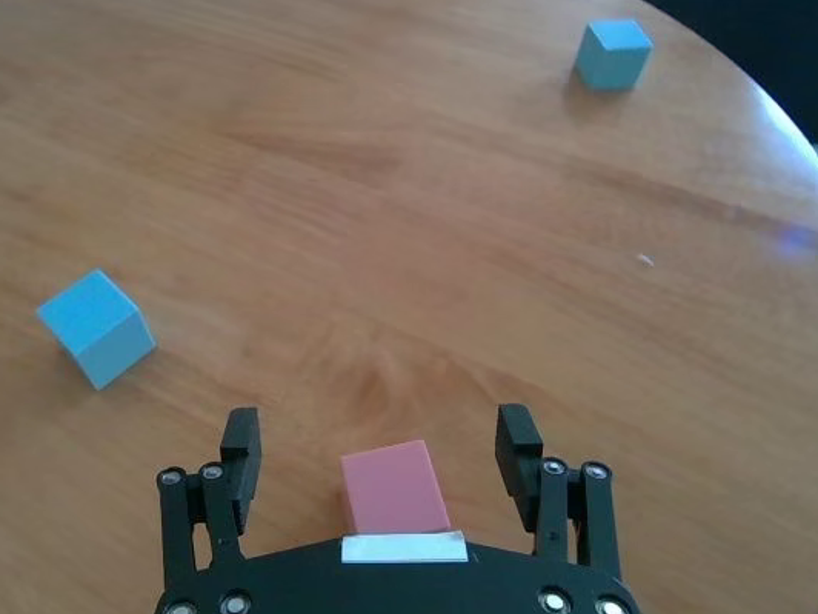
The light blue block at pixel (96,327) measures 0.031 m across.
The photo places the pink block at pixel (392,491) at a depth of 0.198 m.
